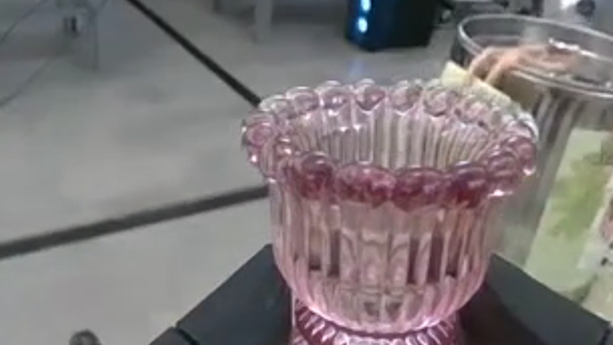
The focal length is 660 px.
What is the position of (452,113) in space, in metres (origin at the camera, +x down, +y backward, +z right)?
(-0.009, -0.099, 0.022)

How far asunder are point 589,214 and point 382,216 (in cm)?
16.5

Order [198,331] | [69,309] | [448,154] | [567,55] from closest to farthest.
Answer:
[198,331] → [448,154] → [567,55] → [69,309]

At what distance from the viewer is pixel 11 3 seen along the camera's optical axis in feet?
10.605

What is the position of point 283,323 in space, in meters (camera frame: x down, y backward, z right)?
(0.021, -0.090, -0.003)

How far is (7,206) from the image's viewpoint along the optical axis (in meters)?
1.824

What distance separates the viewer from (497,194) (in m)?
0.080

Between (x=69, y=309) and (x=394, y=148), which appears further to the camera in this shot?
(x=69, y=309)

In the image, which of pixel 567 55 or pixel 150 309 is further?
pixel 150 309

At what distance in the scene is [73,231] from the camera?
175.8 cm

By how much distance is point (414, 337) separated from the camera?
88mm

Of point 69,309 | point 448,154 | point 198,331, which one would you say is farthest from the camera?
point 69,309

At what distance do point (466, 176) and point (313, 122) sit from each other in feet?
0.097

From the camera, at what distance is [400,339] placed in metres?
0.088

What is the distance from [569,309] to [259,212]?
187.7cm

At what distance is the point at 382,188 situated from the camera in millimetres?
76

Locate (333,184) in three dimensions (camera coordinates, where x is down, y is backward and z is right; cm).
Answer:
(0.1, -7.8, 0.3)

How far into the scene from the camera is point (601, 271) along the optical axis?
26.8 centimetres

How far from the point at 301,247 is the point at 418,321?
0.061ft

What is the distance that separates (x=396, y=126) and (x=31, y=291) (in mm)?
1600

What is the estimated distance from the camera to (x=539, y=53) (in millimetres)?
221

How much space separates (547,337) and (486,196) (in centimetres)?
1.8

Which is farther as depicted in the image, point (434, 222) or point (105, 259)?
point (105, 259)
